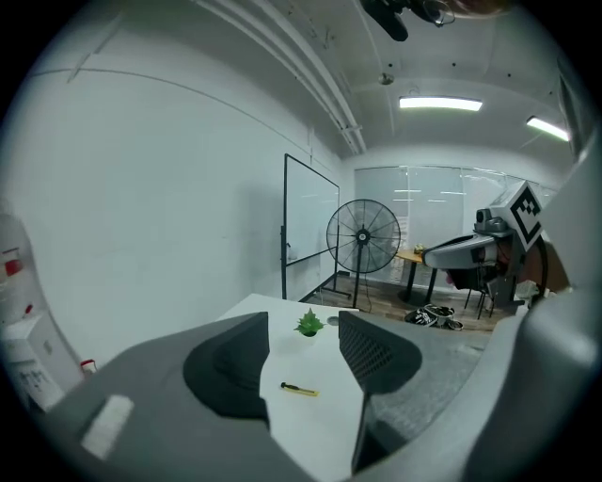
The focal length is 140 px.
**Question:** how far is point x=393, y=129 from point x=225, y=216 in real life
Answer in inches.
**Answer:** approximately 120.2 inches

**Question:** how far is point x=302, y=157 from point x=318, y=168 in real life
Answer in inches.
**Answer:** approximately 16.5 inches

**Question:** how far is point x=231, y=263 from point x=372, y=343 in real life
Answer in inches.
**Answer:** approximately 43.9 inches

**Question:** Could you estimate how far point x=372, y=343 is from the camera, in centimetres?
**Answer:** approximately 6.1 centimetres

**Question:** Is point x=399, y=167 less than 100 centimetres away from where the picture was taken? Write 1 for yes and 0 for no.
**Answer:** 0

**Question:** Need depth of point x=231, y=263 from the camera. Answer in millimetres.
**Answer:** approximately 1010 millimetres

